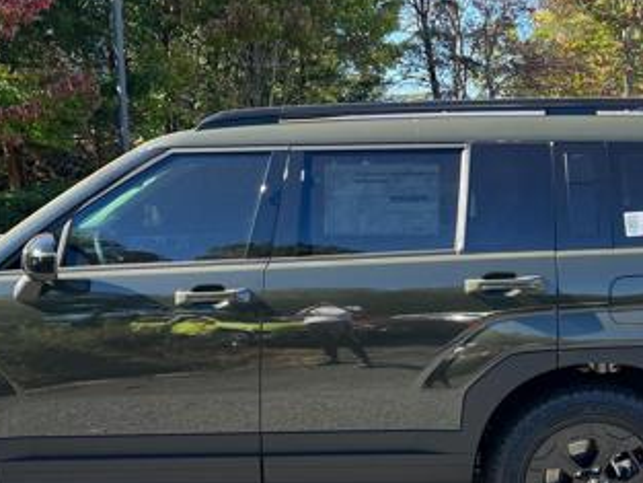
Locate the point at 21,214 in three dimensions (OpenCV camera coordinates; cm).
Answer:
(-736, -65, 2055)

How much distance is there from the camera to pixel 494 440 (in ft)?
11.7

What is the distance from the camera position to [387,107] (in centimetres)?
383

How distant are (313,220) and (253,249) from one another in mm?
271

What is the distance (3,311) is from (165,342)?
0.68 metres

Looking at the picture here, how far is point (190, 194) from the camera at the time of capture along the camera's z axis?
11.7 ft

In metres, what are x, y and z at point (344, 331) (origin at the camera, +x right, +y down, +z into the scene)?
(0.09, 0.36, 3.36)

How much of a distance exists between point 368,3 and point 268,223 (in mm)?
23158

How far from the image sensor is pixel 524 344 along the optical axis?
339 cm

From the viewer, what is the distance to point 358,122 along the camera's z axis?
3669 millimetres

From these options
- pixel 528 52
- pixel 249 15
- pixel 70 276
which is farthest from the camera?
pixel 528 52

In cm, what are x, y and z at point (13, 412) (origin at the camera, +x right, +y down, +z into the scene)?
(-128, 70, 338)

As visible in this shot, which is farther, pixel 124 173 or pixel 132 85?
pixel 132 85

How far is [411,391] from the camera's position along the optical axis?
3.40m

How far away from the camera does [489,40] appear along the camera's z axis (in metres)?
30.2

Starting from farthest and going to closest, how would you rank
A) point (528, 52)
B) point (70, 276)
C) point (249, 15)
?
1. point (528, 52)
2. point (249, 15)
3. point (70, 276)

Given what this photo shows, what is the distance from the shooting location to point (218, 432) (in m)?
3.42

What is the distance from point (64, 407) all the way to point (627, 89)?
35.4 metres

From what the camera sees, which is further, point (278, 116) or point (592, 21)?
point (592, 21)

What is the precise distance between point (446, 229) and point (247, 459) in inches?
49.3

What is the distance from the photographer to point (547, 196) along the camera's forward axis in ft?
11.6

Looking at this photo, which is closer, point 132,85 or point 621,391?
point 621,391

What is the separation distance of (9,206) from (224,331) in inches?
716
